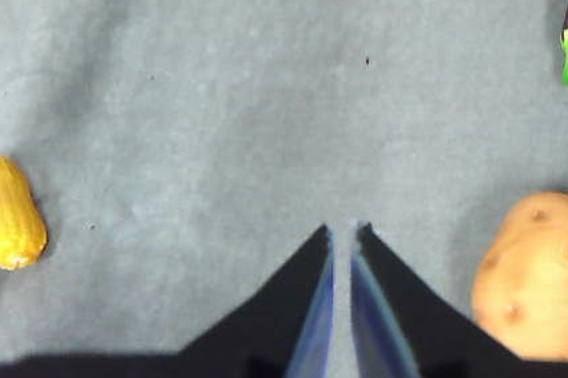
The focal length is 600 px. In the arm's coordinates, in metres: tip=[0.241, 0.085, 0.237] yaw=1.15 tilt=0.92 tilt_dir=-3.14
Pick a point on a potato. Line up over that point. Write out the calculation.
Potato: at (548, 274)
Where the gripper would land: (524, 326)
Gap right in the picture ~ 0.014 m
Gap up in the picture ~ 0.022 m
Picture right, in the arm's axes = (cos(yaw), sin(yaw)) = (cos(1.15), sin(1.15)) = (0.408, 0.913)
Picture up, in the arm's axes = (-sin(yaw), cos(yaw)) = (-0.913, 0.408)
Move = gap right * picture right + gap up * picture up = 0.014 * (0.408, 0.913) + 0.022 * (-0.913, 0.408) = (-0.014, 0.022) m
Goal = tip + move = (0.241, 0.085) + (-0.014, 0.022) = (0.227, 0.107) m
Length of the move = sqrt((-0.014)**2 + 0.022**2) = 0.026 m
Already lined up (within 0.02 m)? 0.026 >= 0.02, so no
